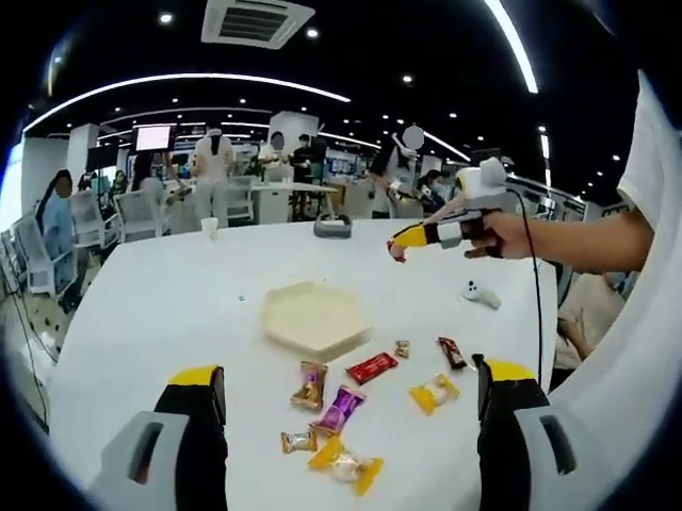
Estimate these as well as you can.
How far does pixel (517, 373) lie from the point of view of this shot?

About 7.5 centimeters

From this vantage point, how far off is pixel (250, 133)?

About 512.8 centimeters

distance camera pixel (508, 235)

About 26.5 centimeters

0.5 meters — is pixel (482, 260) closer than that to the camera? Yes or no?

No

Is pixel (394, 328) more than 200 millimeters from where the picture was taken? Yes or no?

Yes

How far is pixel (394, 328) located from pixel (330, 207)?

About 343.2 centimeters

